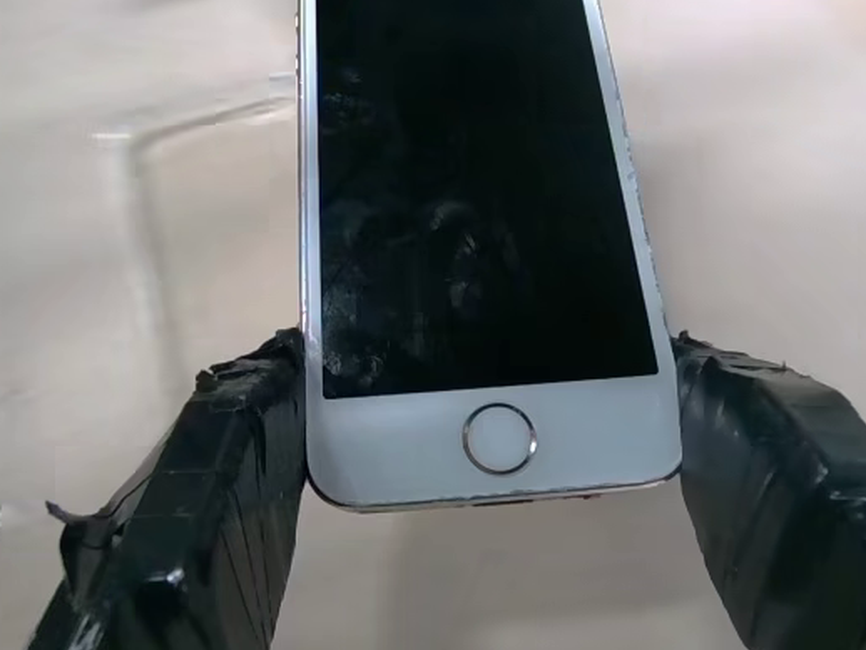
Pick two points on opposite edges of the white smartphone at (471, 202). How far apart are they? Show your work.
True size ≈ 5.4 cm
Opposite edges: (302, 213), (637, 193)
Size in the image = √((637 - 302)² + (213 - 193)²) = 336 px
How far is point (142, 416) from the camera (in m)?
0.161
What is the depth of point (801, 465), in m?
0.064
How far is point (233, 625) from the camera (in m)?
0.065
